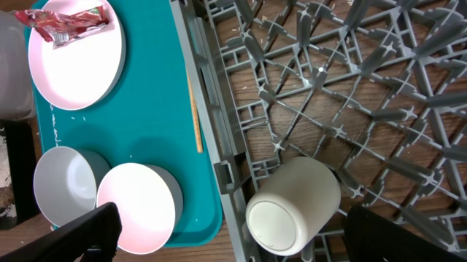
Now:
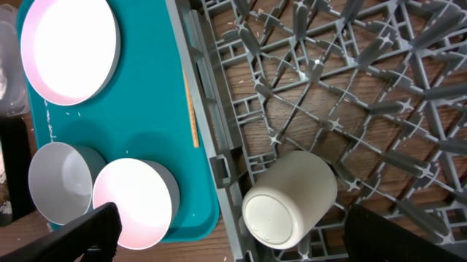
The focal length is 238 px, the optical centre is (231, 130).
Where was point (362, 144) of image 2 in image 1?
[365, 150]
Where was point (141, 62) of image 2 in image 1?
[146, 68]
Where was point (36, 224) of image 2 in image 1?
[39, 227]
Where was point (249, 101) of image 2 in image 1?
[252, 107]
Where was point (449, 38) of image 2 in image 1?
[452, 46]
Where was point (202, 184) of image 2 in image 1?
[205, 189]
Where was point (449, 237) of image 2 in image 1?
[454, 245]
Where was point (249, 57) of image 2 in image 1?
[253, 63]
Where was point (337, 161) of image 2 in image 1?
[340, 168]
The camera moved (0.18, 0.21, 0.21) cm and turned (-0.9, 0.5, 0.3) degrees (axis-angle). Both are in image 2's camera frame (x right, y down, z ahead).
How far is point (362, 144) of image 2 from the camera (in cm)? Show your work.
Same point in image 1: (365, 150)
Lens distortion: small
Without the rotation = (365, 150) rotated by (0.9, -0.5, -0.3) degrees = (362, 145)
Parallax in y = 145 - 144 = 1 px, too small to triangulate
Depth ~ 27.0 cm
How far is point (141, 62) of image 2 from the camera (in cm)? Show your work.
Same point in image 1: (146, 68)
Lens distortion: small
Without the rotation = (146, 68) rotated by (0.9, -0.5, -0.3) degrees = (143, 64)
Parallax in x = 143 - 141 = 2 px, too small to triangulate
Depth ~ 34.5 cm
